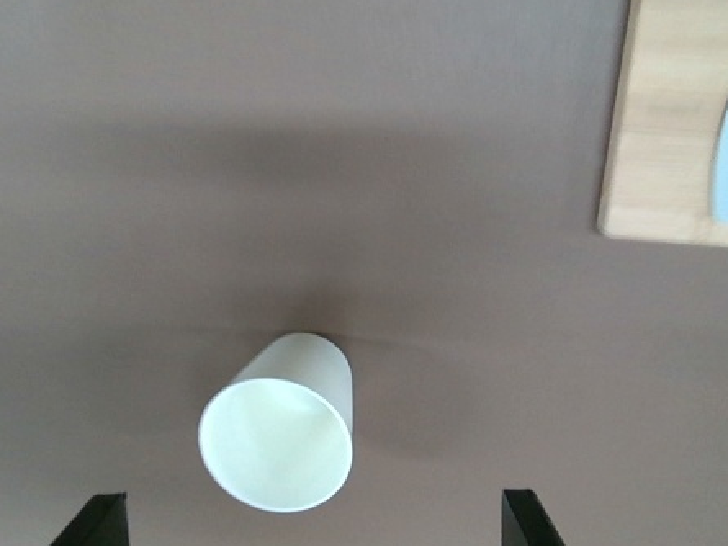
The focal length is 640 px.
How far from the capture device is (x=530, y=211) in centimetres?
34.1

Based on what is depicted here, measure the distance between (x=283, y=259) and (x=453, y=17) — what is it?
0.518ft

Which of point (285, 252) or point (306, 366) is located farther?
point (285, 252)

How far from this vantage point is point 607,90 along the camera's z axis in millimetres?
319

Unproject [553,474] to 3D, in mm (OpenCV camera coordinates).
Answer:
(116, 123, 386)

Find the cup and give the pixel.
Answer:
(280,440)

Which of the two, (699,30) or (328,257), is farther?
(328,257)

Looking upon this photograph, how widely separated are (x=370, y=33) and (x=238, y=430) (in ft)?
0.710

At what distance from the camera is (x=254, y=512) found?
41.8cm

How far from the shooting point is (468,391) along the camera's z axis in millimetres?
376

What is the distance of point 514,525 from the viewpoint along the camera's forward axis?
5.28 inches

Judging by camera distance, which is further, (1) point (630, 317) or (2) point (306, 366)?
(1) point (630, 317)

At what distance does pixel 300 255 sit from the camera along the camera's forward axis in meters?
0.362

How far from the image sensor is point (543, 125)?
0.327 meters

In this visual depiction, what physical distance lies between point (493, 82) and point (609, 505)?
0.263 m

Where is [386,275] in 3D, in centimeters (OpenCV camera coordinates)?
(1.3, 0.1, 36.0)

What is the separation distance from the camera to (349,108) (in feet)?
1.098

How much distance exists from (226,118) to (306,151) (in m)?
0.047
